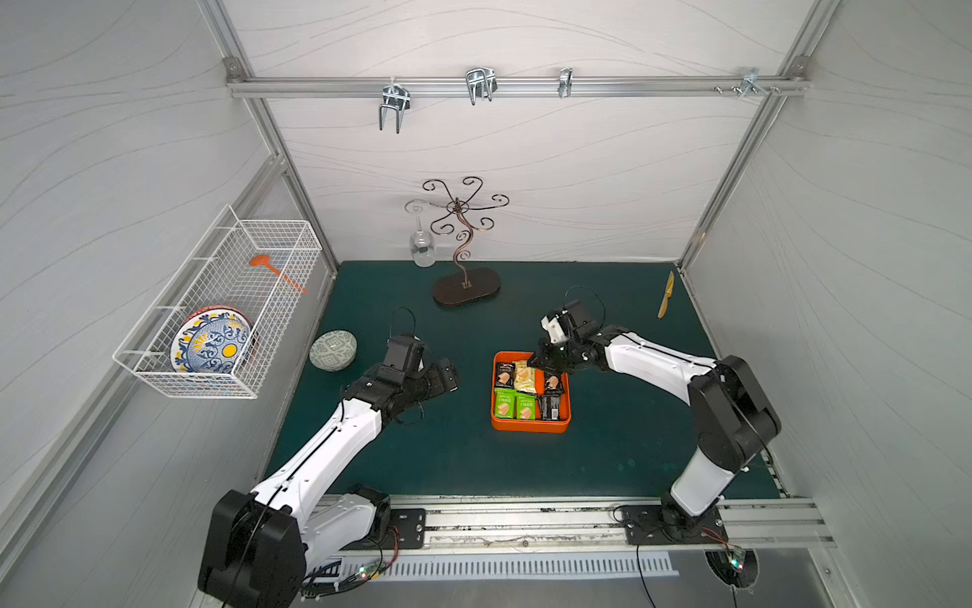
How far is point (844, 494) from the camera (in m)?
0.715
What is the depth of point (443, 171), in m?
1.021
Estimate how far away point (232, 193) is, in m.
0.810
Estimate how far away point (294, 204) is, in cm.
104.2
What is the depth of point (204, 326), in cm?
61.9
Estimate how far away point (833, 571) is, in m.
0.708
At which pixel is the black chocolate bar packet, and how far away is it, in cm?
(550, 400), 90.0 cm
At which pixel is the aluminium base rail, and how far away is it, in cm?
(454, 524), 76.2 cm
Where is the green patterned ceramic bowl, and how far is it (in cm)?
(330, 350), 100.1 cm
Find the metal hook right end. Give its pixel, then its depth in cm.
(750, 81), 77.8 cm
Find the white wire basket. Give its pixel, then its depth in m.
(221, 324), 0.633 m
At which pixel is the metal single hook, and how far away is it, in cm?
(565, 87), 79.5 cm
